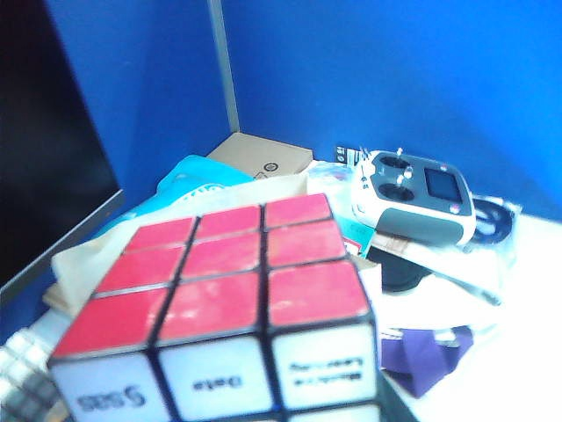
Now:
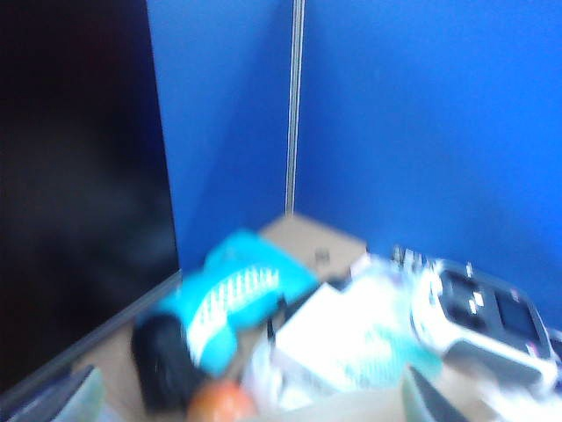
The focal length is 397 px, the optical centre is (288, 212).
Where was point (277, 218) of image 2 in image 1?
[224, 141]
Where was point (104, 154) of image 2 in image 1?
[8, 78]
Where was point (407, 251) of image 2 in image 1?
[349, 150]
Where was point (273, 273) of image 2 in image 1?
[222, 188]
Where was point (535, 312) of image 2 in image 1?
[461, 180]
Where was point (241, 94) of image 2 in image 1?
[154, 13]
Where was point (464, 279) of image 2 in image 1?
[396, 161]
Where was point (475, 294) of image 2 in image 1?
[405, 172]
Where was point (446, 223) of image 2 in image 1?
[377, 114]
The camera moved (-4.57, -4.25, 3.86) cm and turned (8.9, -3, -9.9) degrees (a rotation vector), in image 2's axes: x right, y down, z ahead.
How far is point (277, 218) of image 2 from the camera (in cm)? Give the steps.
In image 1: (224, 141)
Lens distortion: small
Without the rotation = (224, 141) rotated by (-8.9, 3, 9.9) degrees = (254, 195)
Parallax in x = 254 − 277 = -23 px
Pixels from centre = 254 − 288 = -34 px
Depth = (focal length × move right − pixels from centre × move ahead) / parallax = (397 × (-4.57) − (-34) × 3.86) / (-23) = (-1814.29 − (-131.24)) / (-23) = -1683.05 / (-23) = 73.2 cm
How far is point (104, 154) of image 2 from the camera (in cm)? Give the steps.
In image 1: (8, 78)
Lens distortion: small
Without the rotation = (8, 78) rotated by (-8.9, 3, 9.9) degrees = (69, 106)
Parallax in y = 106 − 154 = -48 px
Pixels from centre = 106 − 212 = -106 px
Depth = (focal length × move down − pixels from centre × move ahead) / parallax = (397 × (-4.25) − (-106) × 3.86) / (-48) = (-1687.25 − (-409.16)) / (-48) = -1278.09 / (-48) = 26.6 cm
